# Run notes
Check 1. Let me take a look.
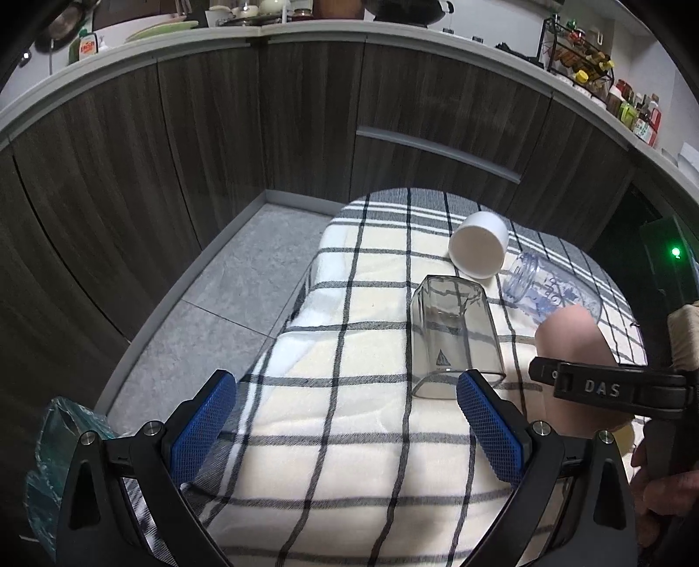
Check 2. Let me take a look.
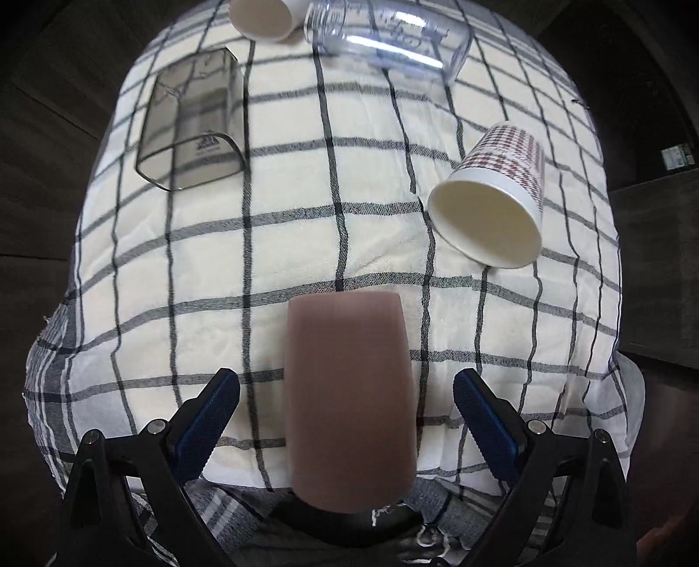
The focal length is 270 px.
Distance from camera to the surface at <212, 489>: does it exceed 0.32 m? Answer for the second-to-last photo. No
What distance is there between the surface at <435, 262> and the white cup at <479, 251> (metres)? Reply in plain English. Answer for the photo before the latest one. Around 0.056 m, point to point.
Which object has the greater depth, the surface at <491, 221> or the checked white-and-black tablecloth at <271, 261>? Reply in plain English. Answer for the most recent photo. The farther one is the checked white-and-black tablecloth at <271, 261>.
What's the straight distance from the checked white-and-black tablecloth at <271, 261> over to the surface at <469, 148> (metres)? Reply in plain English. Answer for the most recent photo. Roughly 0.175 m.
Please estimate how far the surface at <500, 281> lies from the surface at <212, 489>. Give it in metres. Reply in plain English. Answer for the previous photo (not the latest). Somewhere around 0.370 m.
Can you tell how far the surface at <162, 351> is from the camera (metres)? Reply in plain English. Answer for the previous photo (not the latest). About 0.692 m.
